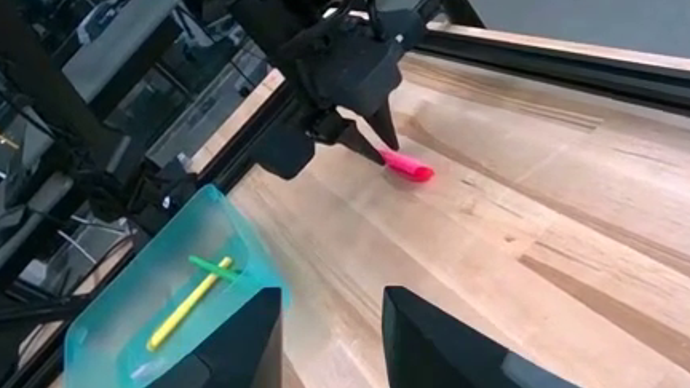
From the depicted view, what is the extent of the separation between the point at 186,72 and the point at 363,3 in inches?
128.19

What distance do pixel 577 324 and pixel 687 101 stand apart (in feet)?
0.548

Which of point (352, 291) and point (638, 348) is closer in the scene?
point (638, 348)

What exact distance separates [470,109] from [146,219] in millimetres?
412

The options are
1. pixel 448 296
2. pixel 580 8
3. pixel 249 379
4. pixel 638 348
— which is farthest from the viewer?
pixel 580 8

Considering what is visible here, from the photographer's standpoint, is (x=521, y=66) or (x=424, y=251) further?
(x=521, y=66)

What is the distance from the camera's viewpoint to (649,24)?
1654mm

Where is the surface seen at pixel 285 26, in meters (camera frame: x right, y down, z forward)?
(-0.051, -0.138, 0.431)

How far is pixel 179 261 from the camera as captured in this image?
1.976 feet

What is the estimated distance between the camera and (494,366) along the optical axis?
7.2cm

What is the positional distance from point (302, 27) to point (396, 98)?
0.594 ft

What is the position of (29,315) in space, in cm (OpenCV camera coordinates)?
(-41.3, 15.8, 62.8)

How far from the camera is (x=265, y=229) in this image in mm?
584

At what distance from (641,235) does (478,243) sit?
105 millimetres

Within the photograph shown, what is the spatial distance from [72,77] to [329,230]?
3.419 feet

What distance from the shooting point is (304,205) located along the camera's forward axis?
1.859ft

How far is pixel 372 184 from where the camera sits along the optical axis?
0.518 m

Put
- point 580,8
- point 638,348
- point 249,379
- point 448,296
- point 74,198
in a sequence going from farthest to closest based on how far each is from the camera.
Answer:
point 580,8
point 74,198
point 448,296
point 638,348
point 249,379

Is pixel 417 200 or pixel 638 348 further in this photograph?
pixel 417 200

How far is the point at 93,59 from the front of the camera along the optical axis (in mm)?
1202

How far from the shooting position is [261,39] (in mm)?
434

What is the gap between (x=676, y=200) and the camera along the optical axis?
0.333 m

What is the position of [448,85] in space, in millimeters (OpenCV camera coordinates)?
(102, -109, 544)
